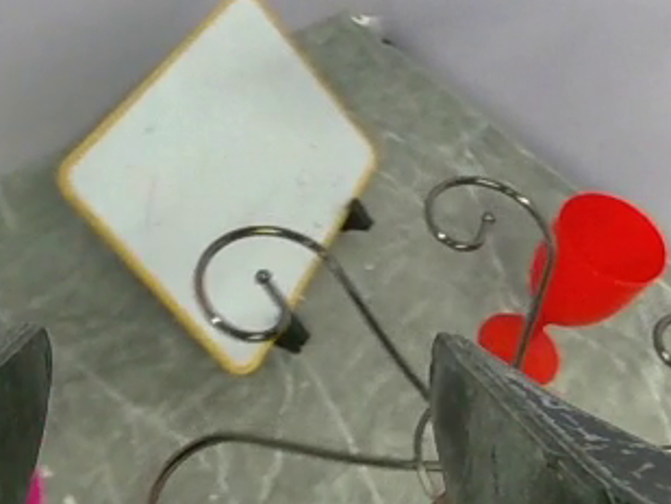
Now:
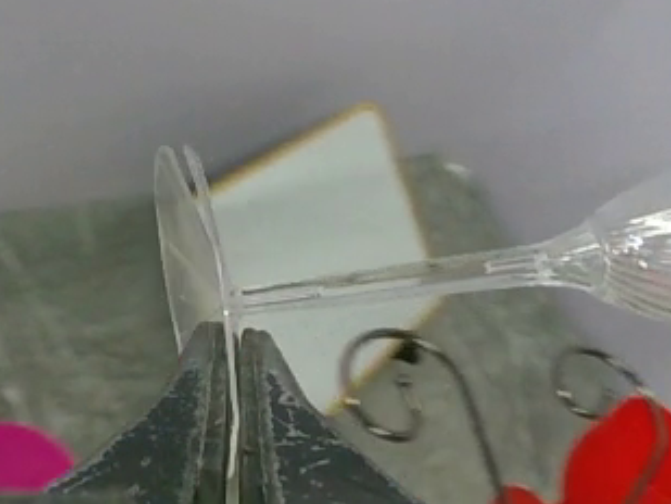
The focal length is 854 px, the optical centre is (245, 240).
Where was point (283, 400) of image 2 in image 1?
on the gripper
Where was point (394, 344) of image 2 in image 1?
[339, 217]
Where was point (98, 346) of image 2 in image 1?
[49, 315]
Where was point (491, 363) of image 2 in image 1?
[446, 203]
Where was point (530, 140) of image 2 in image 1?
out of view
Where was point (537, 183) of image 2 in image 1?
[446, 9]
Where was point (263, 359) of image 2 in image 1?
on the gripper
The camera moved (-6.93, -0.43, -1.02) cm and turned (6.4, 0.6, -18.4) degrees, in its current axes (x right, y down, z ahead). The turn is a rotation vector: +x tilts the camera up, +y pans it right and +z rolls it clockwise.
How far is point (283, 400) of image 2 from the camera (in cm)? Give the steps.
Match in image 1: it moves with the camera, so can't triangulate
Depth by eye ≈ 10.7 cm
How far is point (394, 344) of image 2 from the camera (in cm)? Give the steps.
Match in image 1: (339, 217)
Lens distortion: small
With the camera's turn undone = (339, 217) rotated by (-6.4, -0.6, 18.4) degrees = (318, 341)
Disparity in x = 318 − 394 = -76 px
Pixels from centre = 318 − 245 = 73 px
Depth = (focal length × move right − pixels from centre × move ahead) ÷ disparity = (854 × (-6.93) − 73 × (-1.02)) ÷ (-76) = (-5918.22 − (-74.46)) ÷ (-76) = -5843.76 ÷ (-76) = 76.9 cm
